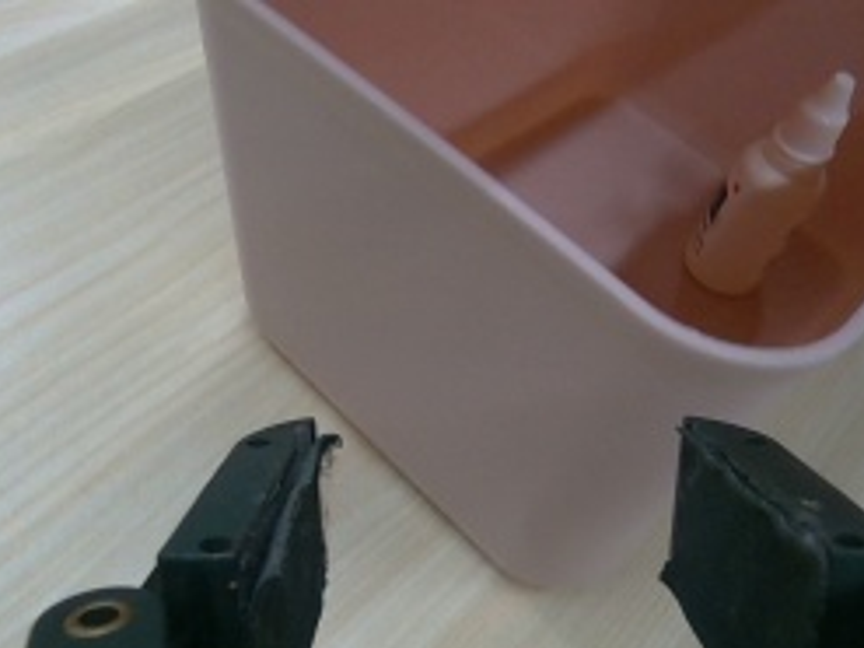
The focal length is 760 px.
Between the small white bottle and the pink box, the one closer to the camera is the pink box.
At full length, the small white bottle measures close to 8 cm.
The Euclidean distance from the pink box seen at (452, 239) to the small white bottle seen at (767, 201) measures 17 cm.
